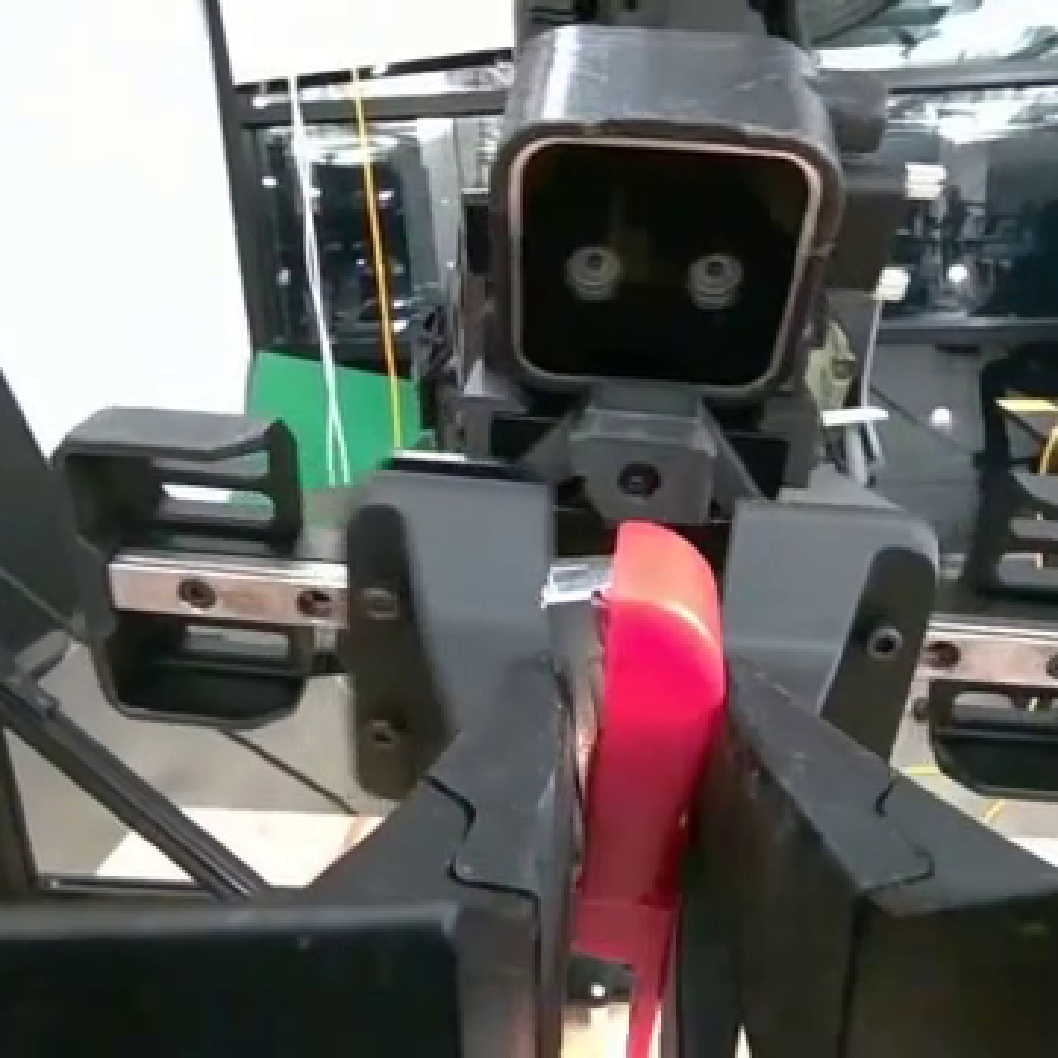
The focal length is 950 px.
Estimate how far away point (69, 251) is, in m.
3.127
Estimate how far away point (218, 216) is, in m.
3.489
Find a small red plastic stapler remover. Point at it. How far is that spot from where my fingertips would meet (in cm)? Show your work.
Where the fingertips would meet: at (645, 689), depth ~ 10.9 cm
Small red plastic stapler remover: at (662, 703), depth ~ 9.3 cm
Ahead = object depth - fingertip depth = 9.3 - 10.9 = -1.6 cm
Right of the fingertips ~ 0.0 cm
Down from the fingertips ~ -0.1 cm
Total distance = sqrt(ahead**2 + right**2 + down**2) = sqrt((-1.6)**2 + 0.0**2 + (-0.1)**2) = 1.6 cm
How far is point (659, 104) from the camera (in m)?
0.132
